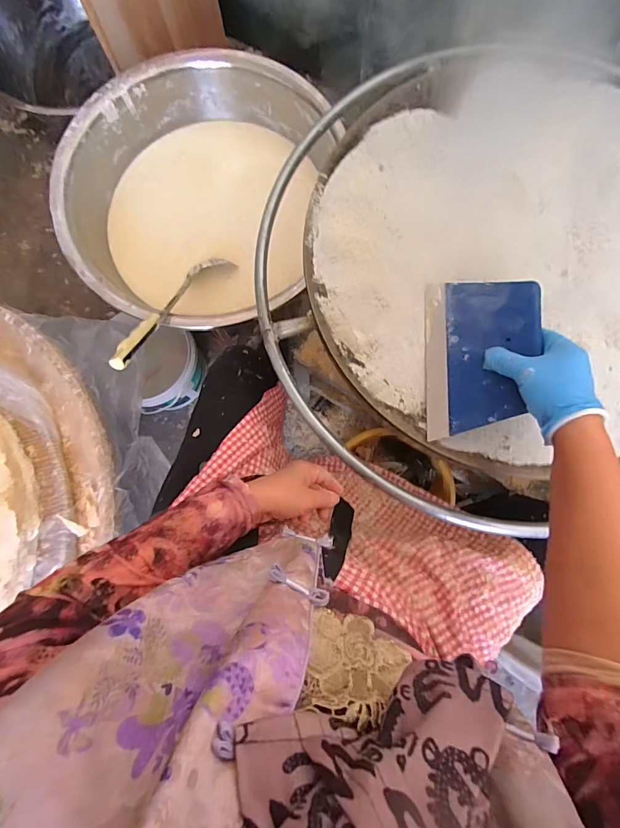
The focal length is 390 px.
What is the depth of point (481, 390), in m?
0.446
